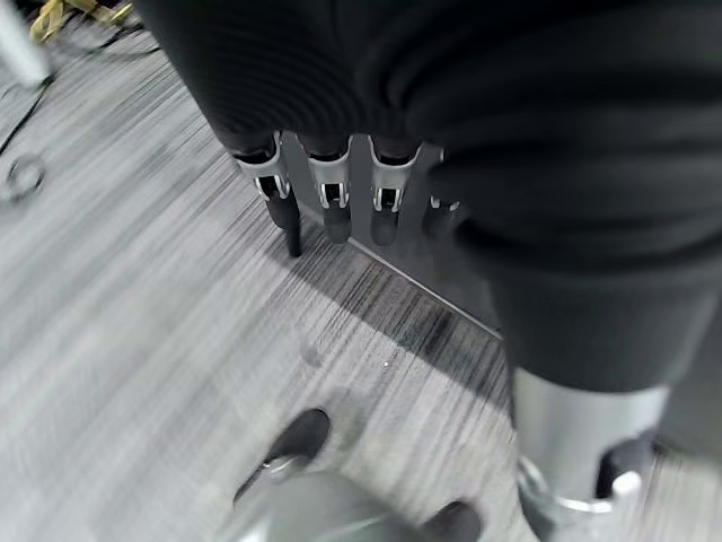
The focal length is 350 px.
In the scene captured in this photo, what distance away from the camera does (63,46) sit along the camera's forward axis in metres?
0.78

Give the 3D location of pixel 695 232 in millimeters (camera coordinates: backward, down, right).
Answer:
(-51, -9, 48)

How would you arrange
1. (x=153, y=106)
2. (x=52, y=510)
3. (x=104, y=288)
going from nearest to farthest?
(x=52, y=510) → (x=104, y=288) → (x=153, y=106)

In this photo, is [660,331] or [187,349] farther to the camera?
[187,349]

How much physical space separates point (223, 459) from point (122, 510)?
15.3cm

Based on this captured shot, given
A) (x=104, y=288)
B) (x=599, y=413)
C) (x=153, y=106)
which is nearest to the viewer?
(x=599, y=413)

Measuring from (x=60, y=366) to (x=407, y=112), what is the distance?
73.6cm

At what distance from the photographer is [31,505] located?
0.51 metres

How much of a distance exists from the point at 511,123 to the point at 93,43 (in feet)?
3.69

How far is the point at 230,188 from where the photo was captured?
713 millimetres

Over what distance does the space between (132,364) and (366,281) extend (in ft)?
1.38

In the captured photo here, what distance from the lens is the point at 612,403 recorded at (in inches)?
2.92

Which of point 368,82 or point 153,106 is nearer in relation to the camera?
point 368,82

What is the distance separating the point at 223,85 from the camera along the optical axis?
0.07 m

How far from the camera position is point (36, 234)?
0.64m

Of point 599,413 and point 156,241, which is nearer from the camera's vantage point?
point 599,413

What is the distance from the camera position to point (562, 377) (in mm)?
75

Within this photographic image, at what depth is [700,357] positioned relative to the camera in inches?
11.27

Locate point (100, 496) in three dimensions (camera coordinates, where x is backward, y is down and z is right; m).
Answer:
(-0.523, 0.300, -0.394)

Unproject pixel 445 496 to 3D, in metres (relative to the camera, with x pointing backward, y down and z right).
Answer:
(-0.568, 0.325, 0.126)

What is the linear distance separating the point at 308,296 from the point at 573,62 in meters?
0.63

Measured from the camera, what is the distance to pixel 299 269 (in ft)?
2.20

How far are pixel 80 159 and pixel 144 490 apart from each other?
633 mm
